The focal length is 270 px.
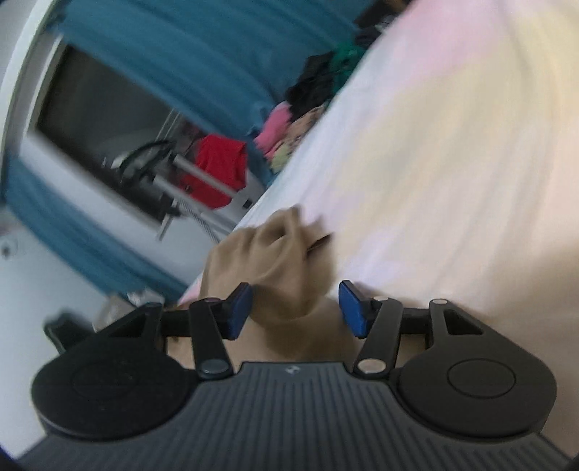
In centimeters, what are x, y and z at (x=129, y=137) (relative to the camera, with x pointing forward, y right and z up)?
(146.3, -108.6, 57.9)

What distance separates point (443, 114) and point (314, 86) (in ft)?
3.116

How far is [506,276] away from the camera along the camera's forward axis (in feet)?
0.262

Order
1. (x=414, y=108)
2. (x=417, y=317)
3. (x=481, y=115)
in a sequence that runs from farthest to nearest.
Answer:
(x=414, y=108)
(x=481, y=115)
(x=417, y=317)

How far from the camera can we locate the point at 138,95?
1344 mm

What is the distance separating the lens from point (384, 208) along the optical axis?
0.171m

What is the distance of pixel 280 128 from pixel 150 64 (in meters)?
0.824

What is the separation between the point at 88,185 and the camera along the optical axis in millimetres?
1448

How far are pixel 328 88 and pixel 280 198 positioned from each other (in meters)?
0.783

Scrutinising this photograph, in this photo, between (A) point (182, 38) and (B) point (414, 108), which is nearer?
(B) point (414, 108)

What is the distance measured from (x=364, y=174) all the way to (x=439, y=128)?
0.238 feet

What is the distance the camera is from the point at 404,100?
207mm

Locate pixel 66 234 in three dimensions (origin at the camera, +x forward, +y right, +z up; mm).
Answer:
(1447, -1675, -73)

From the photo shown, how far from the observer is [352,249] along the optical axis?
0.177 metres

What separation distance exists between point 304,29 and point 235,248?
4.450ft

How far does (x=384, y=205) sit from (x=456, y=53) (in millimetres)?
158

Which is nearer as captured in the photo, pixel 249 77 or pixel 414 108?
pixel 414 108

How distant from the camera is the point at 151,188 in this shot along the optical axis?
1.625 metres

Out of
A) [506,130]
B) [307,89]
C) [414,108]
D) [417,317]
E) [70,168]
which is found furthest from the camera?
[70,168]

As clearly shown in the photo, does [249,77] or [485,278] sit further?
[249,77]

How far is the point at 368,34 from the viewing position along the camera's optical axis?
2.580 ft

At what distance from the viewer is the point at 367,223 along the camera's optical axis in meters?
0.178

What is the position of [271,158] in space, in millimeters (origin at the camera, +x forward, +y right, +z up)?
(1189, -102, 299)
